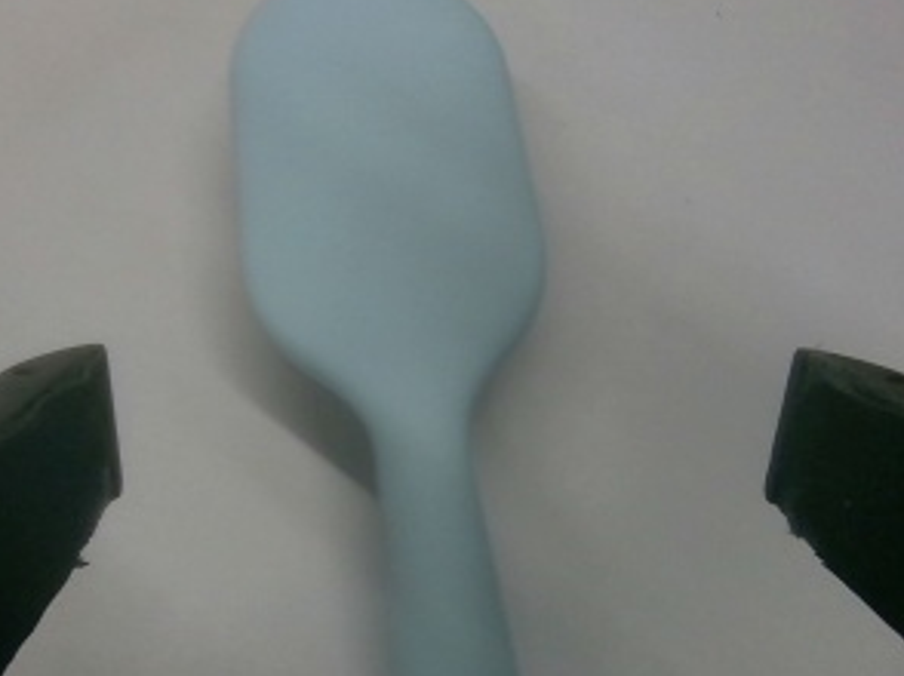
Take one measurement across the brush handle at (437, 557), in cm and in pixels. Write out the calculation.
True span ≈ 2.3 cm
Opposite edges: (393, 562), (491, 553)
Apparent span = √((491 − 393)² + (562 − 553)²) = 98 px
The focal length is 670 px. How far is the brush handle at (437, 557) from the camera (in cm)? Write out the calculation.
Distance = focal length × true span / apparent span = 670 × 2.3 / 98 = 15.7 cm
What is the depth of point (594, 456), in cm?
17.5
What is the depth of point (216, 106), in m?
0.22
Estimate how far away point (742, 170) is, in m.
0.22
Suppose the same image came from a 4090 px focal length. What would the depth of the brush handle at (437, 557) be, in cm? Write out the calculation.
Distance = focal length × true span / apparent span = 4090 × 2.3 / 98 = 96.0 cm
